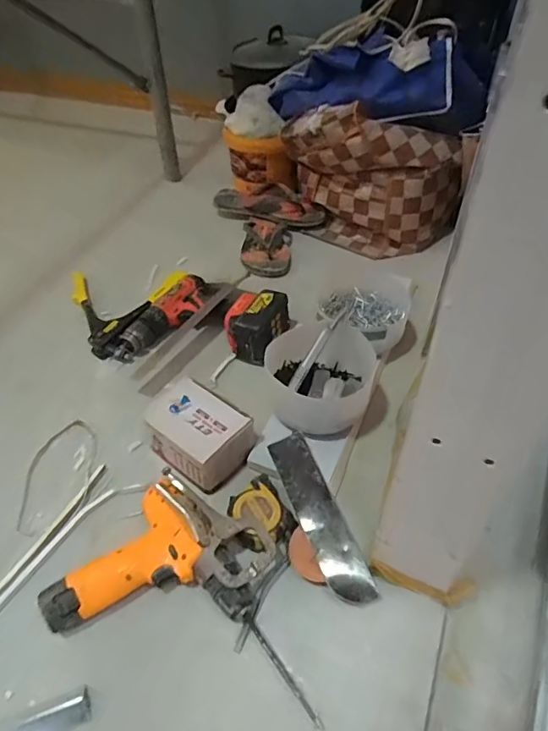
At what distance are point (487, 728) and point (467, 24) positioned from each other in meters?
1.155

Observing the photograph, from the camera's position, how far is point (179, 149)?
1391 mm

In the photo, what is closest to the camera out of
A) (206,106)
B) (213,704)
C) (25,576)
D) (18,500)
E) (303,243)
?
(213,704)

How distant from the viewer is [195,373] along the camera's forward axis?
832mm

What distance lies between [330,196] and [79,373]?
62.9cm

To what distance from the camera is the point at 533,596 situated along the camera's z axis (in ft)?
1.930

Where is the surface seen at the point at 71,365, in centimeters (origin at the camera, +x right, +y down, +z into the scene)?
(-34.9, 0.1, 86.0)

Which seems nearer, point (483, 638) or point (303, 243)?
point (483, 638)

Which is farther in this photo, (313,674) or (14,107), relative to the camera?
(14,107)

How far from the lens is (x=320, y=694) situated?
0.506 meters

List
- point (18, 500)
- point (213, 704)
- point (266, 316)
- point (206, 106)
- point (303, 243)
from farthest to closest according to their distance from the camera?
point (206, 106) → point (303, 243) → point (266, 316) → point (18, 500) → point (213, 704)

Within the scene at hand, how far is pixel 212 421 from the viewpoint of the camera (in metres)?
0.663

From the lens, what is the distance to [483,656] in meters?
0.554

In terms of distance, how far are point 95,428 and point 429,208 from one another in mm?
740

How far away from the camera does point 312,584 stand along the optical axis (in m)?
0.581

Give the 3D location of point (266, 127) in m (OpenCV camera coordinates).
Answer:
(-0.016, -0.537, 1.125)

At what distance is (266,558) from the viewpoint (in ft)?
1.883

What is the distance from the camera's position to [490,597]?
588 millimetres

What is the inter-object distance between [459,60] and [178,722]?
106.3 cm

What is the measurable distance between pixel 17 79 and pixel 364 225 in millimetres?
1507

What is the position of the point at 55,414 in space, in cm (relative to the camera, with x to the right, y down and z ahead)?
(-33.6, 7.6, 76.7)

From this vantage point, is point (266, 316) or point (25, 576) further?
point (266, 316)

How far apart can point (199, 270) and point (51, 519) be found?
0.595 meters
